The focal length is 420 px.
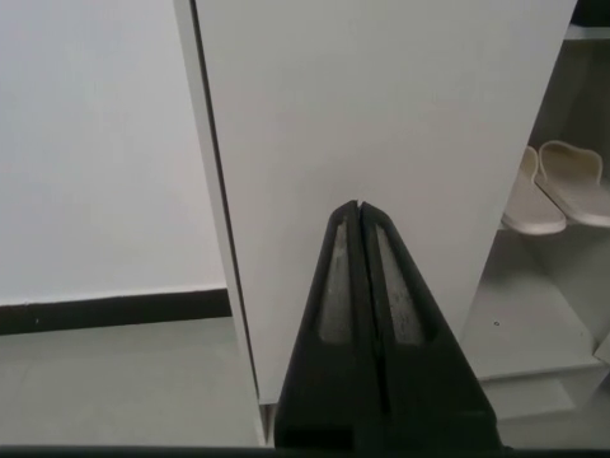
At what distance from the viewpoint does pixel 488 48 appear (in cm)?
28.9

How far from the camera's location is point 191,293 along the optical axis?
753 mm

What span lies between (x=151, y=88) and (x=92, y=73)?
7.0 cm

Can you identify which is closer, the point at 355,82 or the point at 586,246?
the point at 355,82

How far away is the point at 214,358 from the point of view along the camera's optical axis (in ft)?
2.393

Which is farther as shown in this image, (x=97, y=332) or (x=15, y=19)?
(x=97, y=332)

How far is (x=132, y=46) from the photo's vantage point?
1.676ft

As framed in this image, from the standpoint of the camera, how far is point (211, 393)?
26.90 inches

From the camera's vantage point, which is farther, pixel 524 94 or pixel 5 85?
pixel 5 85

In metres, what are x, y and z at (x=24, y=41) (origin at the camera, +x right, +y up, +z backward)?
(-0.326, 0.219, -0.497)

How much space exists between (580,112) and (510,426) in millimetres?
493

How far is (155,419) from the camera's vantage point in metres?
0.652

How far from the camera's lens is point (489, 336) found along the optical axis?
595 mm

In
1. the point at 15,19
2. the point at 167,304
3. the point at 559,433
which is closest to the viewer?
the point at 15,19

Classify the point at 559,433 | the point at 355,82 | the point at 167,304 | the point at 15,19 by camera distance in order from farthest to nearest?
the point at 167,304, the point at 559,433, the point at 15,19, the point at 355,82

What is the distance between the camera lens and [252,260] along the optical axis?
0.369 metres

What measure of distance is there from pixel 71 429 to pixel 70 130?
0.446m

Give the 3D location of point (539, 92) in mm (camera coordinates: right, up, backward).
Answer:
(183, 107, -312)

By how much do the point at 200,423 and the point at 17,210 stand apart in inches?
16.60

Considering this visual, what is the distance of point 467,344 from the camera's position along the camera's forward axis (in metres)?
0.586

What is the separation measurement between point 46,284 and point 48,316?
6.9 cm

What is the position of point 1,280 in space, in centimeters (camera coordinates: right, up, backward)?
(-50.0, -8.5, -70.3)

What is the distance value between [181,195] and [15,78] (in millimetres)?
243
